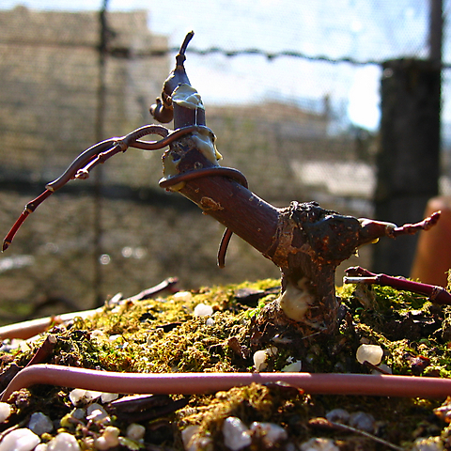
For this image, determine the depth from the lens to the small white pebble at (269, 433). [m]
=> Depth: 0.129 m.
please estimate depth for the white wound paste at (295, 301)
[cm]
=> Roughly 15.1 cm.
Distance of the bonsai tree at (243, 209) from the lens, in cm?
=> Looks like 14.8 cm.
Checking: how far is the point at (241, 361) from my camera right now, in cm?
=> The depth is 15.7 cm.
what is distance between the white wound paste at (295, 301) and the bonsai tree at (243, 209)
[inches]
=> Around 0.9 in.
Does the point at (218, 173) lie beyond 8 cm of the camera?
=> Yes.
